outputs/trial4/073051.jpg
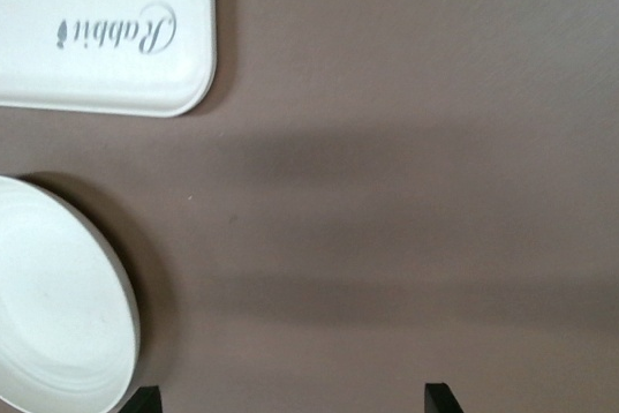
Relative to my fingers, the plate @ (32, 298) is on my left.
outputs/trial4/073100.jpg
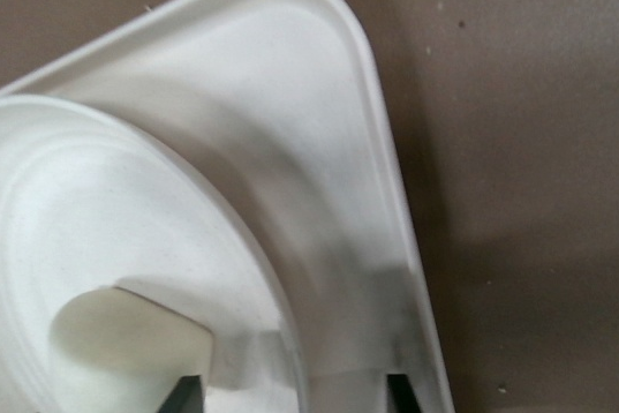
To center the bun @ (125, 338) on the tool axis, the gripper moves 6 centimetres left and 2 centimetres up.
